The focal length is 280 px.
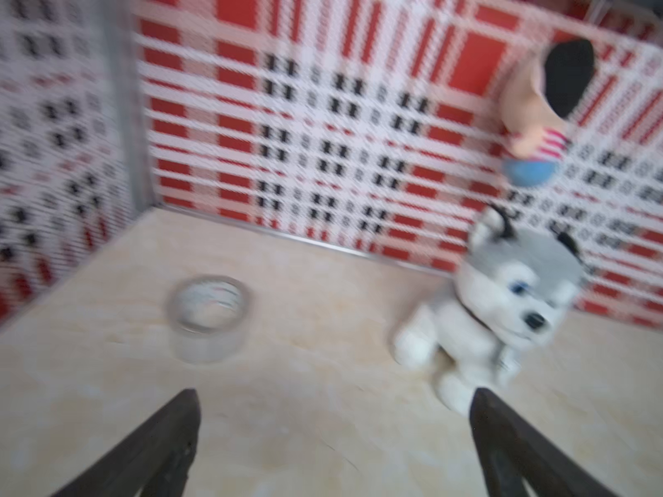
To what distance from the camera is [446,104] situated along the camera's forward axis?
1.476 ft

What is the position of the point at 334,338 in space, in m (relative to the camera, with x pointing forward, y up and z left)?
(0.393, -0.118, -0.005)

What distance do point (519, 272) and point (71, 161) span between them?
0.58m

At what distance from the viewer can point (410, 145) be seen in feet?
1.61

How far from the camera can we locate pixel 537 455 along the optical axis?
0.06 meters

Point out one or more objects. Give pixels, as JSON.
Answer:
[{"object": "clear tape roll", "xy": [209, 317]}]

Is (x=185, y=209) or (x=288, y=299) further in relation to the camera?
(x=185, y=209)

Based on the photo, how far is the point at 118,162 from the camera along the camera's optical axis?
0.48 m

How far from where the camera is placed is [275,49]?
422 mm

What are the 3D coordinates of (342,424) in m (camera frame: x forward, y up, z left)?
(0.308, -0.181, -0.012)

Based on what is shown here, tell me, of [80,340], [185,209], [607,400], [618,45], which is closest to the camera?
[80,340]

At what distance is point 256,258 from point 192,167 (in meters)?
0.22

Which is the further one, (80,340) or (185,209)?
(185,209)

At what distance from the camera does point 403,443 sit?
0.31 metres

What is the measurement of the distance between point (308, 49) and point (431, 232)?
389 millimetres

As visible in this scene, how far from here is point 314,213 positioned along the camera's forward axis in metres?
0.58

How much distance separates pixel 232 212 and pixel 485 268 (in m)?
0.48

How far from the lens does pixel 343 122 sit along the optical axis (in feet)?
1.56
